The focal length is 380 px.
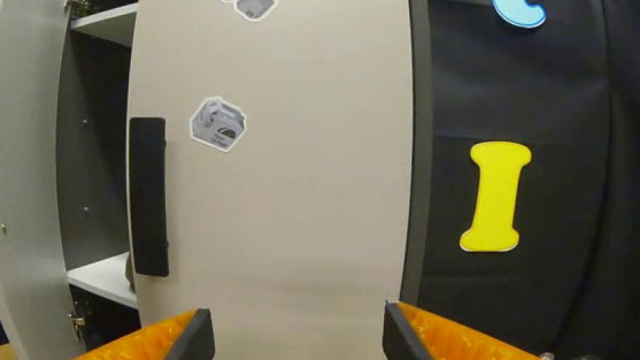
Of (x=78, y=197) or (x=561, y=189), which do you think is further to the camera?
(x=561, y=189)

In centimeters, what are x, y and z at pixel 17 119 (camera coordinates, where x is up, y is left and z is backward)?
(8.4, 41.0, -36.7)

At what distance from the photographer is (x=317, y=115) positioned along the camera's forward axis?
31.8 cm

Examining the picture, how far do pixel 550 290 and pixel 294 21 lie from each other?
1.042 m

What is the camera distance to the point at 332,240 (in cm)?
33.3

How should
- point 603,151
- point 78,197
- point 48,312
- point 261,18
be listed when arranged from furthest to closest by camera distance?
1. point 603,151
2. point 78,197
3. point 48,312
4. point 261,18

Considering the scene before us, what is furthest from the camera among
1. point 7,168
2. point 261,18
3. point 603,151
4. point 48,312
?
point 603,151

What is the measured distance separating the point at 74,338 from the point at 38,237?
0.693 feet

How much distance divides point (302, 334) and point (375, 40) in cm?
33.3

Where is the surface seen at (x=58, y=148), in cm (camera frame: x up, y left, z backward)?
(4.4, 39.5, -45.1)

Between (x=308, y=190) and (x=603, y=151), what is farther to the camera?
(x=603, y=151)

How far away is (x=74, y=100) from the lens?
0.475 m

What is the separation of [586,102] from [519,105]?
0.697 feet

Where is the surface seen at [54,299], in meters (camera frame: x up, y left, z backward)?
(-0.223, 0.399, -0.428)

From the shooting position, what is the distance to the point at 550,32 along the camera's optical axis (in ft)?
2.530

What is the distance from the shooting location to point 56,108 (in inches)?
17.32

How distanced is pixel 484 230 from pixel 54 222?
95.2 centimetres

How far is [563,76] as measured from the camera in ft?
2.570

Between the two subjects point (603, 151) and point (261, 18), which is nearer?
point (261, 18)

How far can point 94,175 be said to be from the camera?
0.538 m

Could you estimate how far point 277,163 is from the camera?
12.89 inches

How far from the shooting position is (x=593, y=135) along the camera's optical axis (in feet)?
2.570

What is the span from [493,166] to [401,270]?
2.191 ft
